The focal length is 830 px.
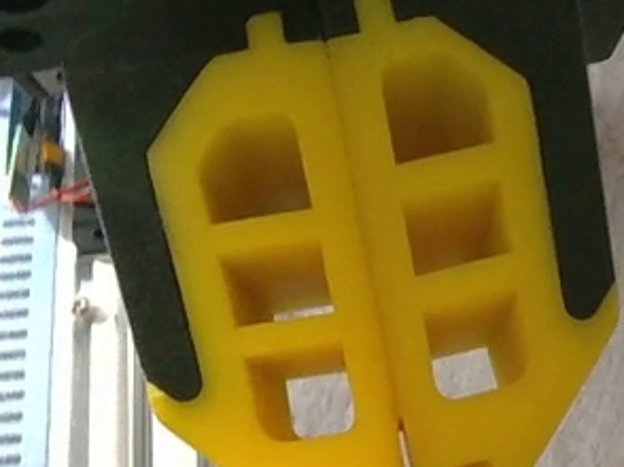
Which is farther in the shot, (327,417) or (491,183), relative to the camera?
(327,417)

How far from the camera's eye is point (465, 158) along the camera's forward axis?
84 millimetres

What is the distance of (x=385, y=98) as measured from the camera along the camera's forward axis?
85mm

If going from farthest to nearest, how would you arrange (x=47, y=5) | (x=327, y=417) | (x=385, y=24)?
1. (x=327, y=417)
2. (x=47, y=5)
3. (x=385, y=24)

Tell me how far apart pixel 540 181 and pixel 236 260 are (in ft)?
0.105

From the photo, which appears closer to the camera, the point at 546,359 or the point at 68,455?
the point at 546,359

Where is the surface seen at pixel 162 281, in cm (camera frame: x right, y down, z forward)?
(-1.5, 0.5, 8.6)

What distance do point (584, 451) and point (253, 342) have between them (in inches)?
13.08

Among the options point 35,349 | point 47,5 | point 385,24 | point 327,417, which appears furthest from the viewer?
point 35,349

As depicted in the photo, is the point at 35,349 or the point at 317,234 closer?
the point at 317,234

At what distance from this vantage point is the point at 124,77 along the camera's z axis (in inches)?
3.33

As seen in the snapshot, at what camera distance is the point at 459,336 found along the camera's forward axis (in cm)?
9.3

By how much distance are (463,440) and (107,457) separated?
1.109ft

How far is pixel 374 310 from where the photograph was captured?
0.086 meters

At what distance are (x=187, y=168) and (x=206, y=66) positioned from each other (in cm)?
1.0

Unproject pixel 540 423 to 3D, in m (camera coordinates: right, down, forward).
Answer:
(0.025, 0.020, 0.086)

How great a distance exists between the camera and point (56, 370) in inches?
16.48

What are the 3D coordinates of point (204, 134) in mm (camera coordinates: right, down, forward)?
(-10, -10, 84)

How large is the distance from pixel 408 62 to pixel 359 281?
0.88 inches

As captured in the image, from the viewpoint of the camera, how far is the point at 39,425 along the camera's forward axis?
404 mm

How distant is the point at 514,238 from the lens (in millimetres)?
84

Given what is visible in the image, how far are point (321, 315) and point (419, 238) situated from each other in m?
0.014

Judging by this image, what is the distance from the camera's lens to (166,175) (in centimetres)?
8.5
